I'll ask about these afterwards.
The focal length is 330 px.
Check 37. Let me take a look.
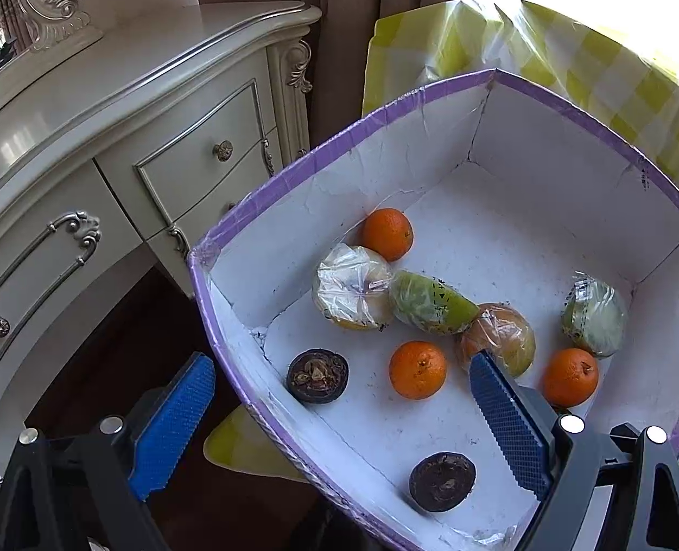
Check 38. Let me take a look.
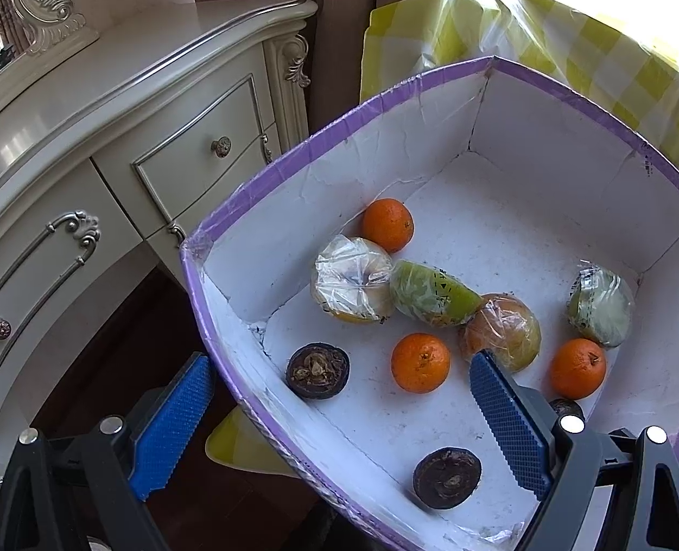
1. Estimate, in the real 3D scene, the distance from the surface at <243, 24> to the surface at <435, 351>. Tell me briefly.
The distance is about 41.2 centimeters.
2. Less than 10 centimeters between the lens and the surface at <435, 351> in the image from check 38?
no
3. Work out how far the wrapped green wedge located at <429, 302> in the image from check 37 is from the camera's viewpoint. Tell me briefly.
It's roughly 19.9 centimeters from the lens.
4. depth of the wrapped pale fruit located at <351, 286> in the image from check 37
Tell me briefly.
The depth is 22.4 centimeters.
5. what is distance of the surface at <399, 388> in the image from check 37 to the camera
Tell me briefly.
Depth: 20.3 centimeters.
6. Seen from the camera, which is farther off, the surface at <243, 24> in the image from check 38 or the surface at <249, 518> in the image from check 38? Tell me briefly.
The surface at <249, 518> in the image from check 38 is the farther one.
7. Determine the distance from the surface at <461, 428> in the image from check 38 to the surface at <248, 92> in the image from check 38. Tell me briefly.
Looks like 47.6 centimeters.
